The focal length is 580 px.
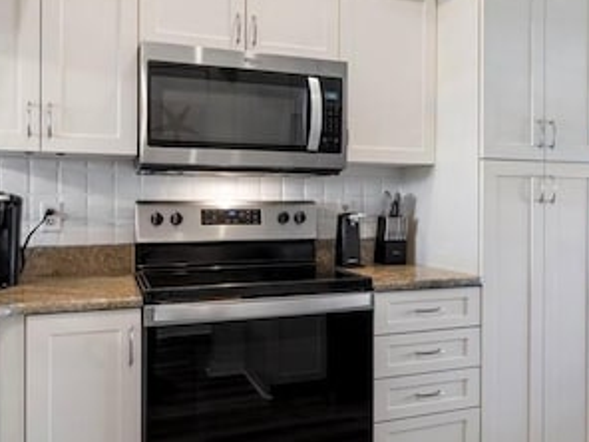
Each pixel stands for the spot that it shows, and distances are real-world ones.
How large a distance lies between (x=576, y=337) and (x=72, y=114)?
228cm

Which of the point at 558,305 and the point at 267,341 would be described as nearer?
the point at 267,341

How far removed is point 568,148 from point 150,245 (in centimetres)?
184

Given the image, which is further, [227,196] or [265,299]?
[227,196]

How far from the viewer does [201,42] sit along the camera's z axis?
2232 millimetres

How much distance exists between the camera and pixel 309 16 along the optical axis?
2378 millimetres

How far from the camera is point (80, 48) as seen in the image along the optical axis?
6.92 feet

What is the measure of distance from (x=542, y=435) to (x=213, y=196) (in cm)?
176

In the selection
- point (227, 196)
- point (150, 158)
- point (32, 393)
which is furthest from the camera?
point (227, 196)

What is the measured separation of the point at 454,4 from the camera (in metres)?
2.49

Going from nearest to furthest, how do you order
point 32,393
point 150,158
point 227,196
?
point 32,393
point 150,158
point 227,196

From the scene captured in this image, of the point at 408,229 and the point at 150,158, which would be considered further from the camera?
the point at 408,229

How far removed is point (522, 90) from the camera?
2.40m

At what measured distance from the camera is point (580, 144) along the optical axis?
2501mm

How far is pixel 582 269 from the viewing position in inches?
99.1

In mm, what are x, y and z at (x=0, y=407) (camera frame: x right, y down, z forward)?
(-860, 549, 1755)

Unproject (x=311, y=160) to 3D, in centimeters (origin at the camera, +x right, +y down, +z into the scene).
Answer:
(7, -24, 232)

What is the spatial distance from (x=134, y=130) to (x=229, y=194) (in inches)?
20.6

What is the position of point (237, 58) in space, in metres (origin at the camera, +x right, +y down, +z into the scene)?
(-0.21, -0.62, 2.20)

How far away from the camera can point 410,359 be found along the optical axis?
224 centimetres

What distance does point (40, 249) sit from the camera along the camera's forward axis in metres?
2.33

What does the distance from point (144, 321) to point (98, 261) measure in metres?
0.65

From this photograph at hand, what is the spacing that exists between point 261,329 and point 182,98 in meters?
0.89
